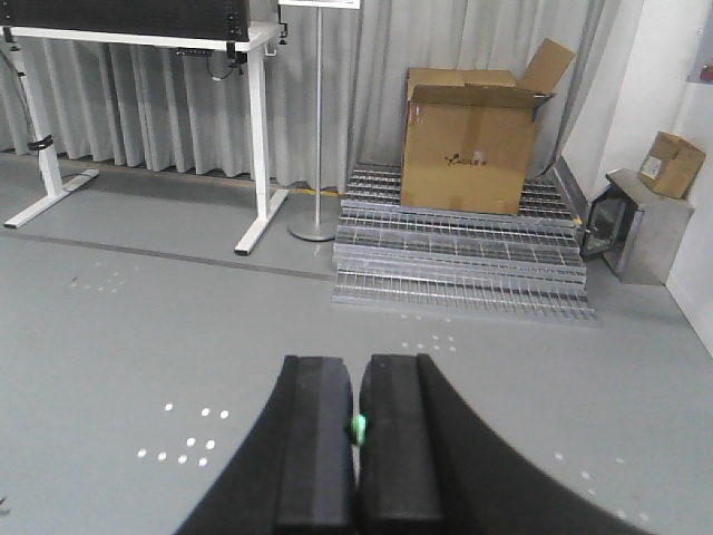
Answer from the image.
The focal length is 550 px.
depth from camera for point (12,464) 1.34 metres
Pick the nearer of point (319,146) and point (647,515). Point (647,515)
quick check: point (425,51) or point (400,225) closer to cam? Point (400,225)
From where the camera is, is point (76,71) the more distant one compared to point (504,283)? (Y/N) Y
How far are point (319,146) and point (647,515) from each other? 1.69 metres
